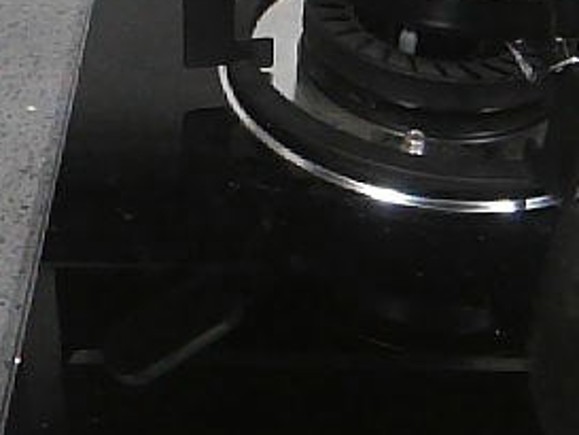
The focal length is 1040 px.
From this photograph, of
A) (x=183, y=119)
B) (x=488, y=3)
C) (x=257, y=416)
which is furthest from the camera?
(x=183, y=119)

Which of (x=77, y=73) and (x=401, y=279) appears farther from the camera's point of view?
(x=77, y=73)

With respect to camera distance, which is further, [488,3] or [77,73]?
[77,73]

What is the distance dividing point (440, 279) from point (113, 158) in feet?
0.415

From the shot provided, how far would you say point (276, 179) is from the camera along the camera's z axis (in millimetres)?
382

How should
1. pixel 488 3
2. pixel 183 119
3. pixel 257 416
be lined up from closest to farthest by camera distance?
1. pixel 257 416
2. pixel 488 3
3. pixel 183 119

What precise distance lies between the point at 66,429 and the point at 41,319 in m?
0.042

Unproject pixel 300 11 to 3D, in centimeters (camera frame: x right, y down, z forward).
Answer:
(0.5, -9.1, 45.5)

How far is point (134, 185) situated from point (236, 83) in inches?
2.42

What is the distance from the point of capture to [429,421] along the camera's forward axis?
12.16 inches

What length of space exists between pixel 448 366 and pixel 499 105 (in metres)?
0.108

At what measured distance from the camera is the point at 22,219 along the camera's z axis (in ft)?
1.191

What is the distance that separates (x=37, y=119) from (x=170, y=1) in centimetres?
10.4

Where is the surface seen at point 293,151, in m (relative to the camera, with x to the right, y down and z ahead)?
(0.002, -0.024, 0.386)

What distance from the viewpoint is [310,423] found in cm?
30.5

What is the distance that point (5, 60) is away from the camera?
0.433 metres

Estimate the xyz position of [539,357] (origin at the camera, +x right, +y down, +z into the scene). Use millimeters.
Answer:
(25, 14, 110)

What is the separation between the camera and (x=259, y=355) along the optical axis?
1.055 feet

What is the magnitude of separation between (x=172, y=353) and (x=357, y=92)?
5.09 inches

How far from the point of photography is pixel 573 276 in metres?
0.103

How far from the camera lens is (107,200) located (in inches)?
14.48

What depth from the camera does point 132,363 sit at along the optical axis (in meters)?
0.315
